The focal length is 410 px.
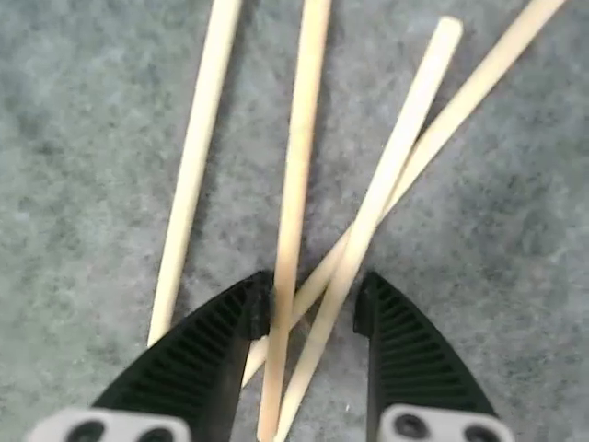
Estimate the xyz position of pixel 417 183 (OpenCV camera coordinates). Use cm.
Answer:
(2.9, -1.0, 10.8)

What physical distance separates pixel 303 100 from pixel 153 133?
3.7 cm

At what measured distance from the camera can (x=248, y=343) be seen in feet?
0.361

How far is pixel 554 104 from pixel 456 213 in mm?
35

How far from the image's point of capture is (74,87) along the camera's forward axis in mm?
96

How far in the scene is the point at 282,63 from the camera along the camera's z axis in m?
0.097

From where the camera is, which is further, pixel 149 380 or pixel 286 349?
pixel 286 349

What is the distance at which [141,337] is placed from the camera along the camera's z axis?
12.0 cm

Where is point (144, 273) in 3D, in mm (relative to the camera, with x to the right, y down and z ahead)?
(-43, 14, 113)

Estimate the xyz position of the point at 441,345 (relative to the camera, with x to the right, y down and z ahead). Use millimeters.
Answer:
(32, 29, 96)

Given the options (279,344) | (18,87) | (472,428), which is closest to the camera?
(472,428)

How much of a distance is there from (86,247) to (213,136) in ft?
0.149

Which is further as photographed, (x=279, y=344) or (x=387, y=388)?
(x=279, y=344)

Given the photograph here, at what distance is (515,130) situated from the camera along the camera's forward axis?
105 millimetres

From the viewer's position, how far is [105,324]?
11.8 cm

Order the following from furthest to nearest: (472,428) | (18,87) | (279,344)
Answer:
(279,344)
(18,87)
(472,428)

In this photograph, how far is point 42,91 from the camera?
96 mm

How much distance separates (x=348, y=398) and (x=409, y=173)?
7.4 cm

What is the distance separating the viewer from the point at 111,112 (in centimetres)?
9.9

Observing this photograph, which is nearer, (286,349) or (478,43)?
(478,43)

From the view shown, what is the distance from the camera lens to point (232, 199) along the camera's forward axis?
0.107m

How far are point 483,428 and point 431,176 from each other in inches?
2.34

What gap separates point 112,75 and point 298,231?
57mm
